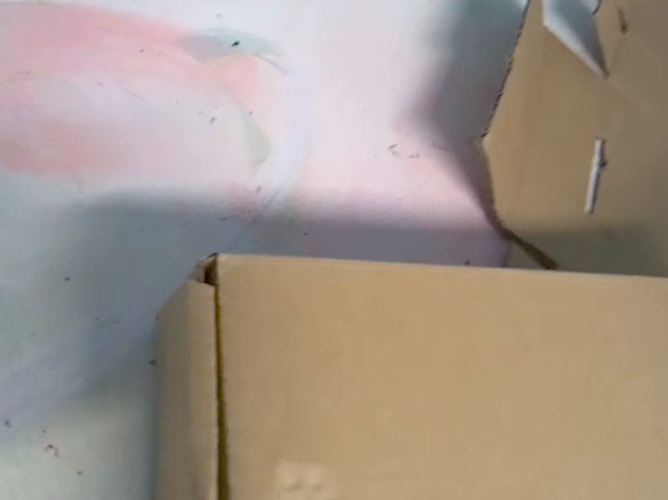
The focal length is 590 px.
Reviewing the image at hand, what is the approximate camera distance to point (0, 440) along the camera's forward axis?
0.179 m

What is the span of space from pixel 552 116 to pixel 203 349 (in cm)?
28.1

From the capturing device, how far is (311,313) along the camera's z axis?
7.26 inches

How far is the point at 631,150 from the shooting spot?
1.307ft

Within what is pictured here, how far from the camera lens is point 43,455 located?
184mm

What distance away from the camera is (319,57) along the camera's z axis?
0.297 meters

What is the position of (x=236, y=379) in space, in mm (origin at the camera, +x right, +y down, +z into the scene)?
(-29, 34, 166)

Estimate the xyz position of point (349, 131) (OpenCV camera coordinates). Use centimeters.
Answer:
(0.5, -5.4, 29.1)

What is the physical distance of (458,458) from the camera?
194mm

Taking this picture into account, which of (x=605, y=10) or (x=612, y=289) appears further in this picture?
(x=605, y=10)

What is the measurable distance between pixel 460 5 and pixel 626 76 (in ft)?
0.448

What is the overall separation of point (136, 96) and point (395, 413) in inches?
6.14

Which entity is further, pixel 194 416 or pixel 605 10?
pixel 605 10

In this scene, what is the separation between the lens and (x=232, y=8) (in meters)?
0.278

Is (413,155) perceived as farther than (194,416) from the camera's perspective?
Yes

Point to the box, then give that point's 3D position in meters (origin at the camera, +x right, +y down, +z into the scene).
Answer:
(494, 416), at (0.050, 0.051, 0.206)

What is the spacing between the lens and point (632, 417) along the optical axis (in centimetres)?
23.6

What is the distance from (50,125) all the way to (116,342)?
8.3 centimetres
